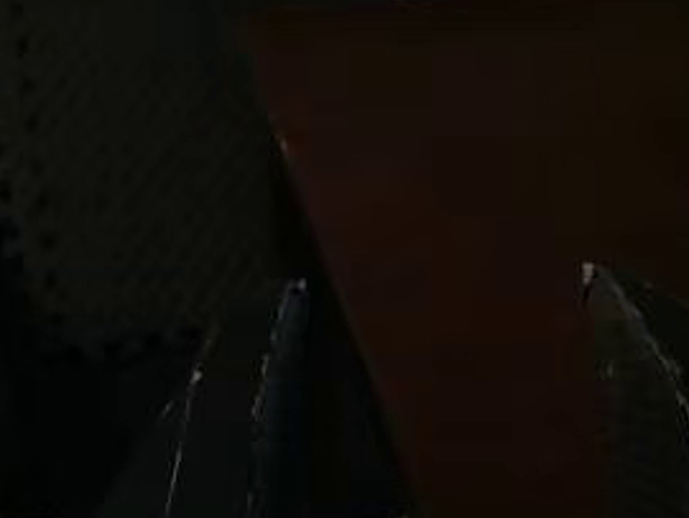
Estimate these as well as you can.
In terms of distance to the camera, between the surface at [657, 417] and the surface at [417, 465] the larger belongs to the surface at [417, 465].
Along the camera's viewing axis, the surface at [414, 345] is 14.9 in out.
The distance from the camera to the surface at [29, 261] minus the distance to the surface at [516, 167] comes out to 30.0 in.
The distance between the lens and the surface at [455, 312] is 15.4 in.
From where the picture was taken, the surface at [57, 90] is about 48.2 in away.
